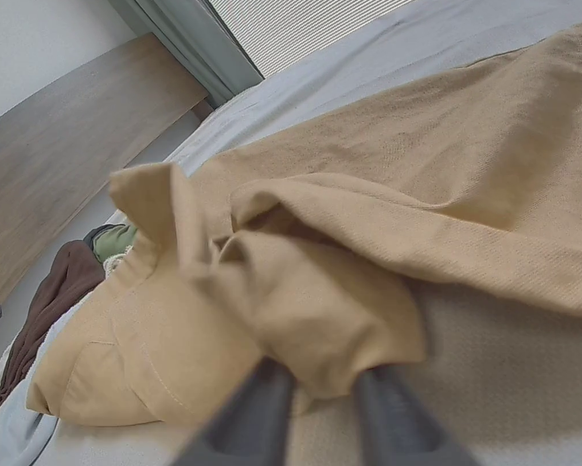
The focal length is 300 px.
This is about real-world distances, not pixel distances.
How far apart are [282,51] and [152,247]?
1.110 meters

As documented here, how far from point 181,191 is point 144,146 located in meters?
1.029

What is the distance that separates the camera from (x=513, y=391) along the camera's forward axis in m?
0.068

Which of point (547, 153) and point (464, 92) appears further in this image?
point (464, 92)

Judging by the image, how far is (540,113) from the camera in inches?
3.72

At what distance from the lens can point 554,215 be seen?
3.07 inches

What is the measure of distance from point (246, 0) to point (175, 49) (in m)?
0.366

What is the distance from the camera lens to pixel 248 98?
2.925 ft

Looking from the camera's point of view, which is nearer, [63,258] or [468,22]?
[468,22]

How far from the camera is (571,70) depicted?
10.1cm

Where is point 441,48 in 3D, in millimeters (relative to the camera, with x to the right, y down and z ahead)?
(163, -197, 257)

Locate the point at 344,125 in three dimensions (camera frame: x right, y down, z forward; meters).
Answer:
(0.042, -0.083, 0.218)

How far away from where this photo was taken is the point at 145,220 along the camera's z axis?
182mm

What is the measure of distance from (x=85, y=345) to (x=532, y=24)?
449 mm

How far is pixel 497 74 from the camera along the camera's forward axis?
15.7 cm

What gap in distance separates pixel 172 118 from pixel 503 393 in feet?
4.156

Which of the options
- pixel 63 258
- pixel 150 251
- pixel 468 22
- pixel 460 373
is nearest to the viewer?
pixel 460 373

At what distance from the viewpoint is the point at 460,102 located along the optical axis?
162 millimetres

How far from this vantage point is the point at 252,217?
4.34 inches

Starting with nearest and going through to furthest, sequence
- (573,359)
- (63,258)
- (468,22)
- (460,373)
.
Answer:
(573,359)
(460,373)
(468,22)
(63,258)

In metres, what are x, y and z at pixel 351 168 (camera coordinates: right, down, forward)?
(0.039, -0.042, 0.187)

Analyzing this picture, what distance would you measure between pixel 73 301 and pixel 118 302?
0.745 feet

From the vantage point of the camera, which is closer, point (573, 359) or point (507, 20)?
point (573, 359)
